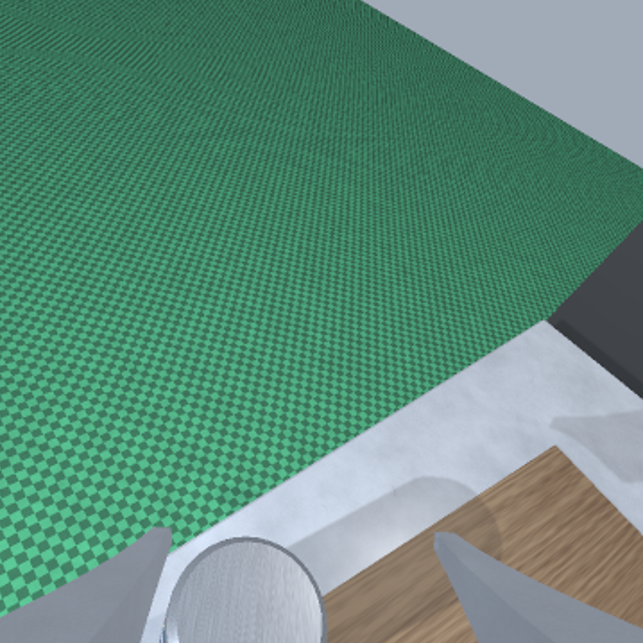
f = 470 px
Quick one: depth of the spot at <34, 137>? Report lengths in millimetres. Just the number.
2045
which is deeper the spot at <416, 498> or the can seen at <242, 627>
spot at <416, 498>
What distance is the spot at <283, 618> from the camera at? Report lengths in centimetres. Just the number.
19.9
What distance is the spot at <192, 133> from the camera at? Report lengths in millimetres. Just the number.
2469
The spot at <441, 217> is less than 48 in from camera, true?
nope
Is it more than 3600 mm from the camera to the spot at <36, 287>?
nope
